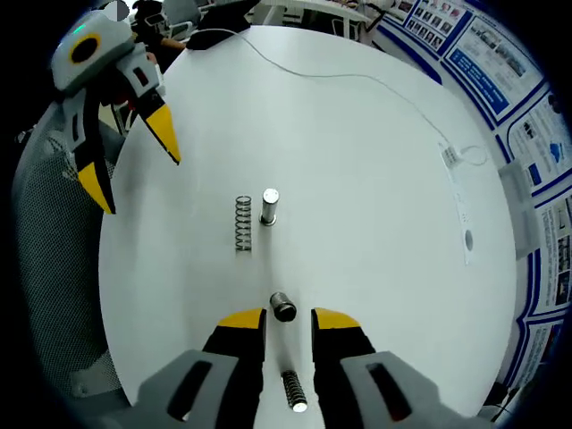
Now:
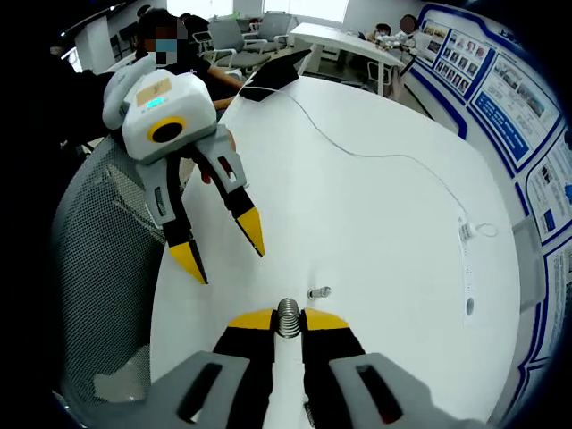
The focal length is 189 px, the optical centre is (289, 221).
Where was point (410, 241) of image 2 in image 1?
[387, 157]
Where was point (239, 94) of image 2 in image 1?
[186, 47]
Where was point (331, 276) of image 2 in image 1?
[290, 194]
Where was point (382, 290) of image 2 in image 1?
[360, 210]
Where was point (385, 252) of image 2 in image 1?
[357, 166]
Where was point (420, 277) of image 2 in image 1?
[407, 198]
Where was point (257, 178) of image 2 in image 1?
[200, 107]
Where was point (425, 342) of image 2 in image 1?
[428, 280]
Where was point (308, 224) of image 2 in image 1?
[257, 140]
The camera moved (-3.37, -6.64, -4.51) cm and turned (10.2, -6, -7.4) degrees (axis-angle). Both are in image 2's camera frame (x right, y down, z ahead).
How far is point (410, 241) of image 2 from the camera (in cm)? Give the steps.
In image 1: (387, 157)
Lens distortion: too large to triangulate
Depth by eye ≈ 28.1 cm
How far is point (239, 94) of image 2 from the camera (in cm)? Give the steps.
In image 1: (186, 47)
Lens distortion: too large to triangulate
Depth by eye ≈ 40.6 cm
